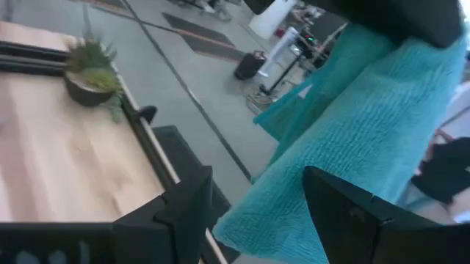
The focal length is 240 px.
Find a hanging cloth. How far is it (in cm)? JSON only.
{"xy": [345, 139], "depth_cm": 10.8}
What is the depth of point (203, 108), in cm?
244.0
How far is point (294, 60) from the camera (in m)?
3.448
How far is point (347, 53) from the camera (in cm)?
11.8
